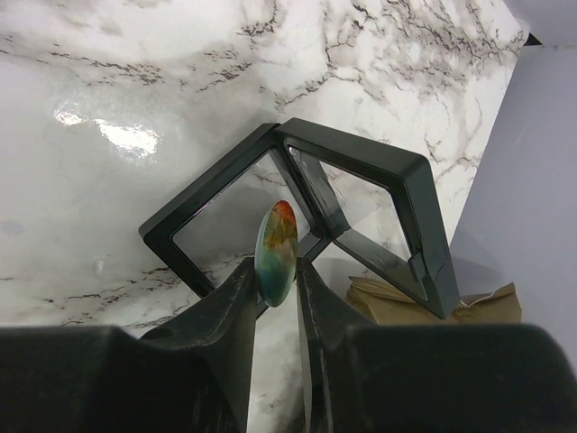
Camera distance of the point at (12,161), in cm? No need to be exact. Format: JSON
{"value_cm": 10}
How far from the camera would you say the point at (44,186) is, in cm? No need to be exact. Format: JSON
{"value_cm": 11}
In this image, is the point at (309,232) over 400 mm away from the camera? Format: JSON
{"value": false}
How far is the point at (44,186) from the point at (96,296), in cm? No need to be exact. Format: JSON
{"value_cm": 4}
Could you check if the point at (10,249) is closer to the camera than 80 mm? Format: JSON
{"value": false}
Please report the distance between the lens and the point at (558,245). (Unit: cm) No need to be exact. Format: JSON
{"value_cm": 28}
